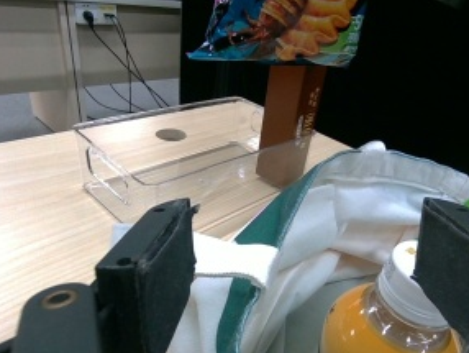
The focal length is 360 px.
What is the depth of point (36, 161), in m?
0.448
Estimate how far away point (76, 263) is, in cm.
31.7
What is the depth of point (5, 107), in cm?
202.4
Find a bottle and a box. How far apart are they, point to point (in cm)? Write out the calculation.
Bottle: at (391, 348), depth ~ 13.7 cm
Box: at (176, 151), depth ~ 52.4 cm
Offset across the image ~ 22.7 cm
Depth offset = 52.4 - 13.7 = 38.7 cm
Straight-line distance = sqrt(offset across the image**2 + depth offset**2) = sqrt(22.7**2 + 38.7**2) = 44.9 cm
